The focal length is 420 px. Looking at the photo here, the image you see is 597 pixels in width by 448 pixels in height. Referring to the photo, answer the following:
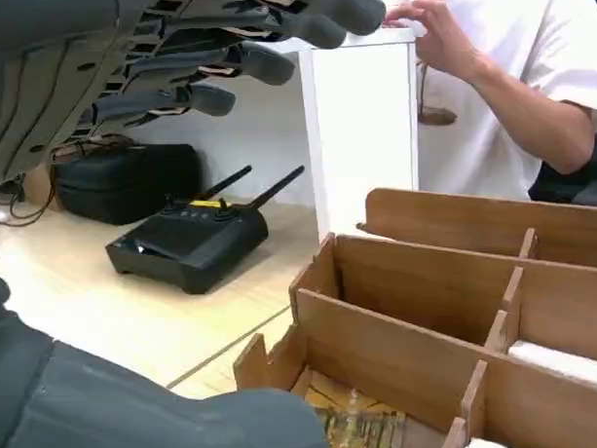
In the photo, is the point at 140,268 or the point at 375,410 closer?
the point at 375,410

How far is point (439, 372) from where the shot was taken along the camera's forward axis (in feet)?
0.602

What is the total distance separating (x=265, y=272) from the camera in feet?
1.549

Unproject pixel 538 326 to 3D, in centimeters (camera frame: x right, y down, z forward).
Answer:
(11.0, 4.7, 19.8)

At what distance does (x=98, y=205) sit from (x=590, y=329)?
2.335 feet

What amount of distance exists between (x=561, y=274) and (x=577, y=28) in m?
0.595

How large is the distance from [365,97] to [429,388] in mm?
334

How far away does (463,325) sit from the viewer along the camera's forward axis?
220 millimetres

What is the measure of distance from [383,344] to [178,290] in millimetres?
312

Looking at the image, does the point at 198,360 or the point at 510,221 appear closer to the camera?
the point at 510,221

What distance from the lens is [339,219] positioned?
0.445 m

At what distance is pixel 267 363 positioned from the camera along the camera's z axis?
0.219 metres

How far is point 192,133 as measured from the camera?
2.621ft

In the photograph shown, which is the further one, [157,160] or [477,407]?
[157,160]

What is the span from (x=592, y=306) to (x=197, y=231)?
39.4 centimetres

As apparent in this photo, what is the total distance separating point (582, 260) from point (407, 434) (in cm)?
11.6

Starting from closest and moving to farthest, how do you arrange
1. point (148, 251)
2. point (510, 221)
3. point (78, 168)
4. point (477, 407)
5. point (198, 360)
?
point (477, 407), point (510, 221), point (198, 360), point (148, 251), point (78, 168)

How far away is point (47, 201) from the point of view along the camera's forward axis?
85.3 centimetres

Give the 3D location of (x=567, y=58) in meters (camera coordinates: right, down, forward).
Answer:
(0.384, -0.237, 0.618)

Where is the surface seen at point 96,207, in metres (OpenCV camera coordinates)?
(-0.352, -0.028, 0.722)

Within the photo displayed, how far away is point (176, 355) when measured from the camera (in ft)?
1.143

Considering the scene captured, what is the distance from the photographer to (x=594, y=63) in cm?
61.1

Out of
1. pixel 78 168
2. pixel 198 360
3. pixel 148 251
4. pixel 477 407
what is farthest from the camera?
pixel 78 168
